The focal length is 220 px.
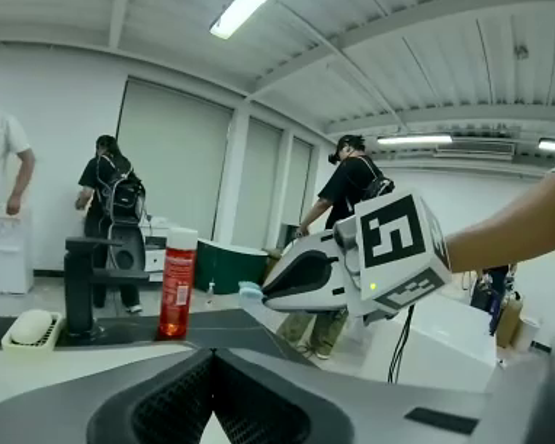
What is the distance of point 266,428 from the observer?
2.36 inches

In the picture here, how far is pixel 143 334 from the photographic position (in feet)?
1.100

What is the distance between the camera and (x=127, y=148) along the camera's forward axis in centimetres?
217.3

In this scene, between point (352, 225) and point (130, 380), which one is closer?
point (130, 380)

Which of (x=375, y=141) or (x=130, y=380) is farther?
(x=375, y=141)

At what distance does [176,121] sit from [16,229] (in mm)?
2272

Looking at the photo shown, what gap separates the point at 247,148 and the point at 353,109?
180.1 centimetres

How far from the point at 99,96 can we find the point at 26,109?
0.847 meters

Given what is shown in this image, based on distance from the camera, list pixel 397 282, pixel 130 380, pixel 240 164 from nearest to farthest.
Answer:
pixel 130 380 → pixel 397 282 → pixel 240 164

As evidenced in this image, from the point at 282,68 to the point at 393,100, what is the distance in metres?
1.625

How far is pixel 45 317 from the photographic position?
0.224 meters

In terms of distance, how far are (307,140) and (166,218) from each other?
9.456 feet

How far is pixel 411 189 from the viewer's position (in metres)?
0.181

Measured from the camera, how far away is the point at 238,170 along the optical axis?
320.3cm

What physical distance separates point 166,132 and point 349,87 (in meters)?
2.497

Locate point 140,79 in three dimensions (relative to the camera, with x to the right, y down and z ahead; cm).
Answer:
(-157.5, -187.0, 214.9)

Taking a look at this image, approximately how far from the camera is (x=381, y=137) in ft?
12.226

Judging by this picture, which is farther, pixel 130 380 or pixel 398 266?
pixel 398 266

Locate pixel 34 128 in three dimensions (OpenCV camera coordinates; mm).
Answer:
(-2434, -1114, 1324)

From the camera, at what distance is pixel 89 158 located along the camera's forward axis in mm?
1812

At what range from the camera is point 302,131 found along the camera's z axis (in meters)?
3.994

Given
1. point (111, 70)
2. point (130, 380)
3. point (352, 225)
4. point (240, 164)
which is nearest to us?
point (130, 380)

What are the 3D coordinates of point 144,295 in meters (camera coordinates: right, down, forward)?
(-1.349, 0.768, 1.906)
